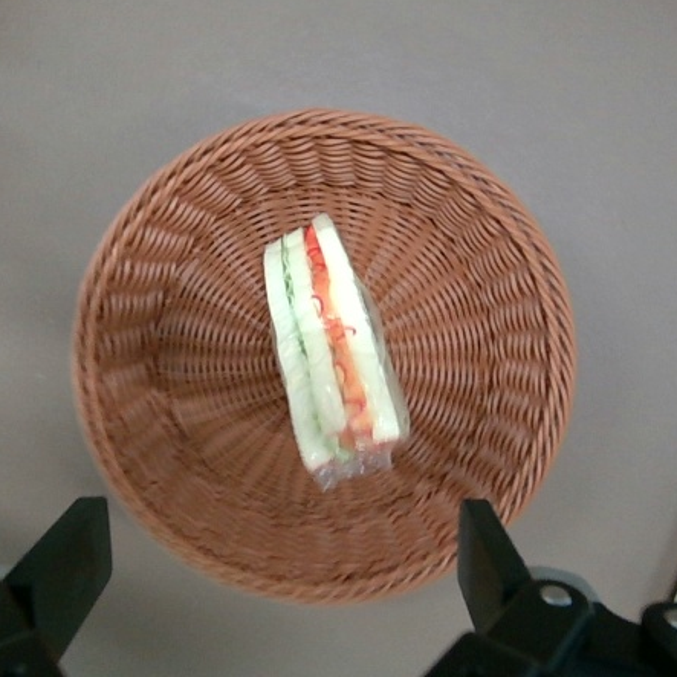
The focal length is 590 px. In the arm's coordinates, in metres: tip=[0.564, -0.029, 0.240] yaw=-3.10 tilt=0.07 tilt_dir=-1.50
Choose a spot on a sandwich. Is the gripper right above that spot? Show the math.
Sandwich: pixel (332, 352)
Where the gripper would land: (306, 404)
Gap right in the picture ≈ 0.012 m
Gap up in the picture ≈ 0.023 m
Picture right, in the arm's axes = (cos(yaw), sin(yaw)) = (cos(-3.10), sin(-3.10)) = (-0.999, -0.042)
Picture up, in the arm's axes = (-sin(yaw), cos(yaw)) = (0.042, -0.999)
Move = gap right * picture right + gap up * picture up = 0.012 * (-0.999, -0.042) + 0.023 * (0.042, -0.999) = (-0.011, -0.023) m
New position = tip + move = (0.564, -0.029) + (-0.011, -0.023) = (0.553, -0.052) m
Distance to move = sqrt((-0.011)^2 + (-0.023)^2) = 0.025 m
Lined up (within 0.02 m)? 0.025 >= 0.02, so no
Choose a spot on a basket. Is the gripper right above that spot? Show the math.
Basket: pixel (182, 248)
Where the gripper would land: (306, 404)
Gap right in the picture ≈ -0.081 m
Gap up in the picture ≈ 0.076 m
Picture right, in the arm's axes = (cos(yaw), sin(yaw)) = (cos(-3.10), sin(-3.10)) = (-0.999, -0.042)
Picture up, in the arm's axes = (-sin(yaw), cos(yaw)) = (0.042, -0.999)
Move = gap right * picture right + gap up * picture up = -0.081 * (-0.999, -0.042) + 0.076 * (0.042, -0.999) = (0.084, -0.073) m
New position = tip + move = (0.564, -0.029) + (0.084, -0.073) = (0.648, -0.102) m
Distance to move = sqrt(0.084^2 + (-0.073)^2) = 0.111 m
Lined up (within 0.02 m)? 0.111 >= 0.02, so no
